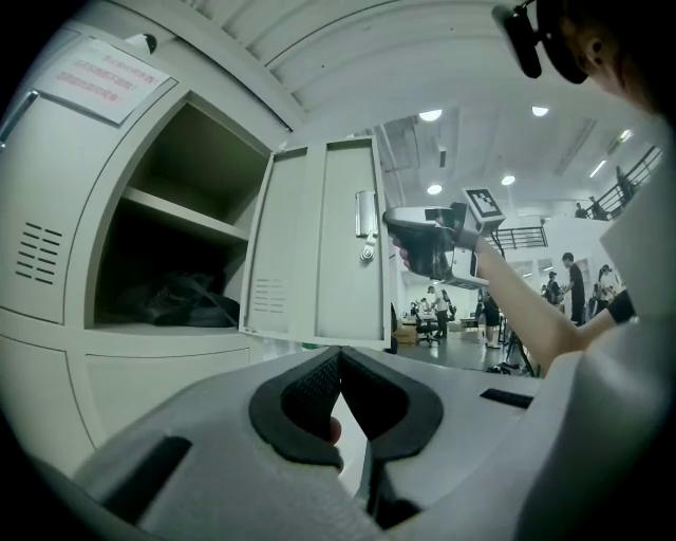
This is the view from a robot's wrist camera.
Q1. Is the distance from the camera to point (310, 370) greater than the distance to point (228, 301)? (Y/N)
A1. N.

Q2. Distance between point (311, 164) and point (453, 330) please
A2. 6.040 m.

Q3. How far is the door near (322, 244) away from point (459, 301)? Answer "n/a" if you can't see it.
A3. 6.077 m.

